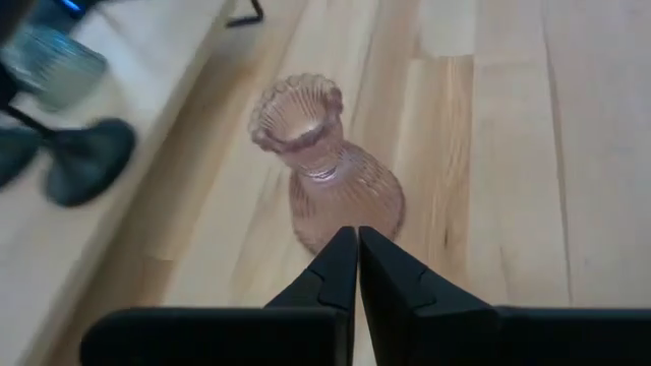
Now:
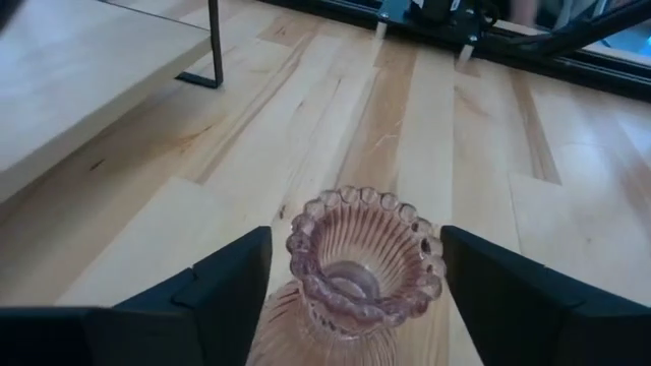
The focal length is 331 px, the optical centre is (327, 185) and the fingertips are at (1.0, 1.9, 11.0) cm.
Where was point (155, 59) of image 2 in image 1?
[205, 17]
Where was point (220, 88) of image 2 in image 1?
[263, 18]
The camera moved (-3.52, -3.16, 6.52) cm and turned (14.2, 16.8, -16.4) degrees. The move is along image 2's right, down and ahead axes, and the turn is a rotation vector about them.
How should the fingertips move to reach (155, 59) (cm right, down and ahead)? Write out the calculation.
Match in image 1: (205, 17)
Lens distortion: small
Corrected for the turn = (205, 17) rotated by (-14.2, -16.8, 16.4) degrees = (147, 53)
Disparity in x = 147 - 155 = -8 px, too small to triangulate
Depth ≈ 21.4 cm
Right of the camera ≈ -11.3 cm
Down from the camera ≈ -8.3 cm
Offset = (right, down, depth) - fingertips = (-11.3, -8.3, 21.4) - (1.0, 1.9, 11.0) = (-12.3, -10.2, 10.4) cm
If I closed now, would that point be between the fingertips? no
